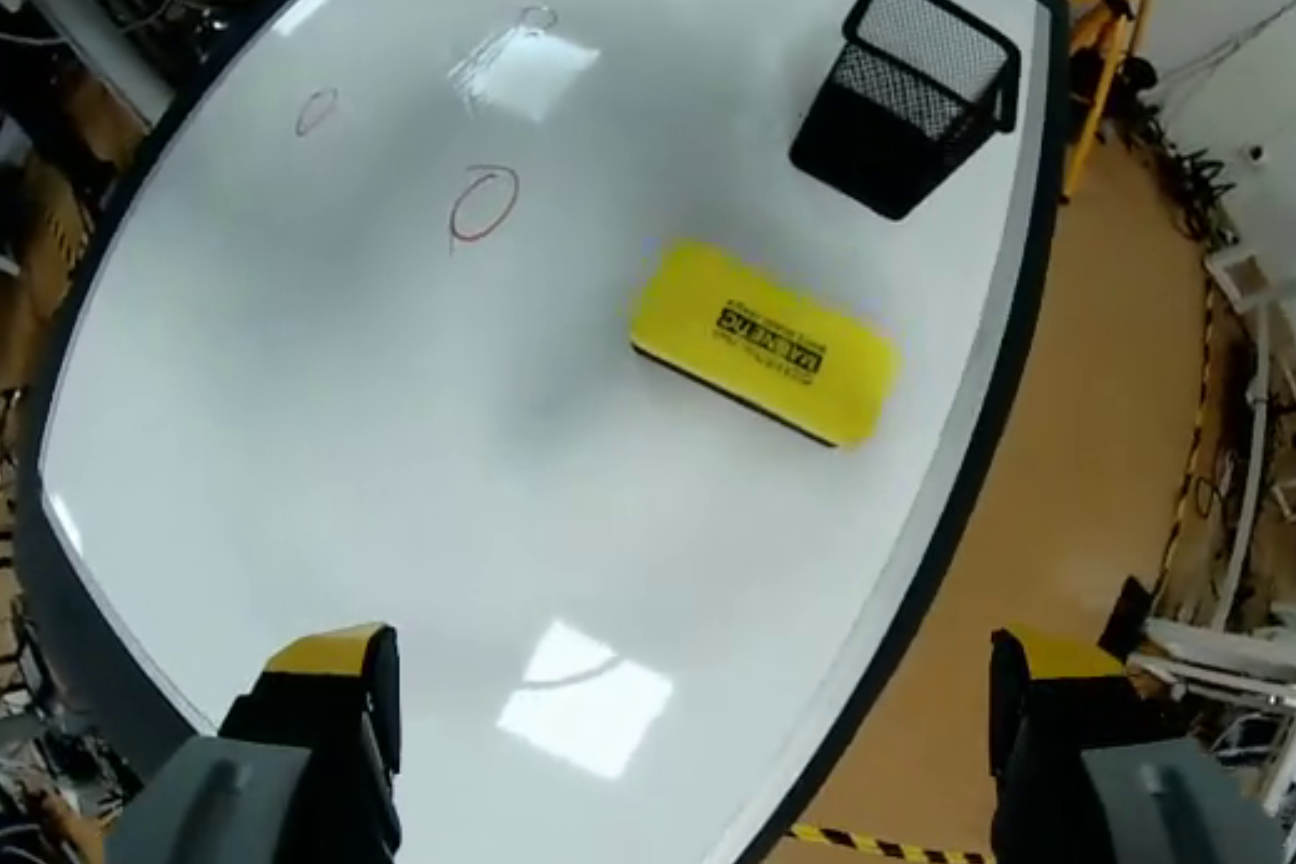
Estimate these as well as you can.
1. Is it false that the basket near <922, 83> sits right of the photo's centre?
no
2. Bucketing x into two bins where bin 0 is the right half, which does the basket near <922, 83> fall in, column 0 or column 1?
column 0
